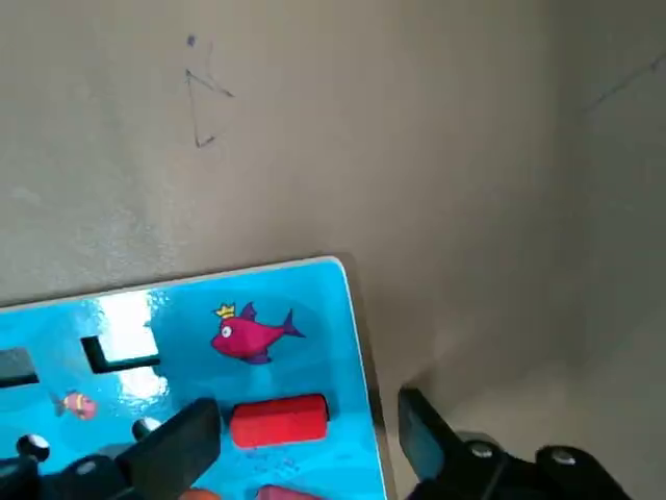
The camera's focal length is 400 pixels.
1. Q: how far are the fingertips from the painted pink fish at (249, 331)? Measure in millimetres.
39 mm
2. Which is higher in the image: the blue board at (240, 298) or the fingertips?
the blue board at (240, 298)
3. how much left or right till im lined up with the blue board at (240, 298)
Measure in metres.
0.022 m to the left
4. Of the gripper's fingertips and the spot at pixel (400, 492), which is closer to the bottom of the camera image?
the spot at pixel (400, 492)
